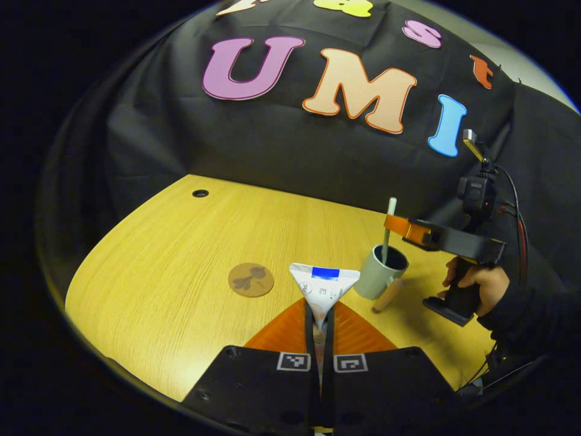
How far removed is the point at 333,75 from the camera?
43.0 centimetres

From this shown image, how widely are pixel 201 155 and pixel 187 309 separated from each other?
0.578 metres

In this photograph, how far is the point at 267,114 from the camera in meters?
0.527

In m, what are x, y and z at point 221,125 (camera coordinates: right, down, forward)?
(-0.242, -0.344, 0.547)

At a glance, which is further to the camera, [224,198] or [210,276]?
[224,198]

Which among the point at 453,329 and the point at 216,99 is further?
the point at 216,99

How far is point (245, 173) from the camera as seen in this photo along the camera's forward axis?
2.175 feet

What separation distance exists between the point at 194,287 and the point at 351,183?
59.9cm

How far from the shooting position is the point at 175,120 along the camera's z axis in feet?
1.676

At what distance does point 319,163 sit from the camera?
622mm

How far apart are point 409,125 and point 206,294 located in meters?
0.764

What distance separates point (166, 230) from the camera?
1.294 feet

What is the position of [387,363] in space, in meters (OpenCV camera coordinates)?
(0.037, 0.070, 0.051)

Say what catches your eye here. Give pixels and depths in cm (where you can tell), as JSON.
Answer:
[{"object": "cup", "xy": [380, 271]}, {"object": "toothbrush", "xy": [387, 231]}, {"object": "toothpaste", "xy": [324, 287], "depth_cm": 12.9}, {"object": "desktop", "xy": [178, 242], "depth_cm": 37.2}]

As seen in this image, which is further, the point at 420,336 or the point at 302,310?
the point at 420,336

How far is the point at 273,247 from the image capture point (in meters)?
0.431

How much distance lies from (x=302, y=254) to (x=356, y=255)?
14.4 centimetres

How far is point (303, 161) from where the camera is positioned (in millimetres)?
623
